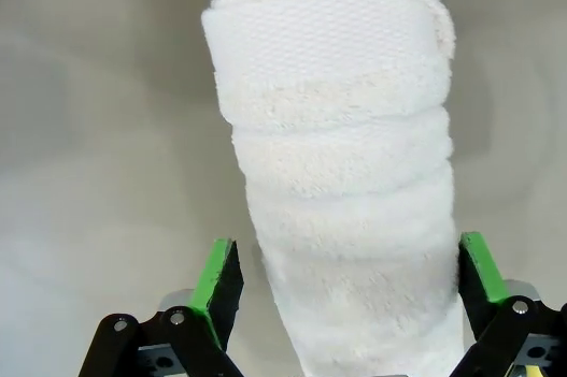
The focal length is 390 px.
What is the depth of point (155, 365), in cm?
8.3
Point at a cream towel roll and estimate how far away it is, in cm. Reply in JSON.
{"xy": [349, 185], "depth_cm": 10.3}
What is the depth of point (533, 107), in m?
0.169
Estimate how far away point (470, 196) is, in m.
0.177
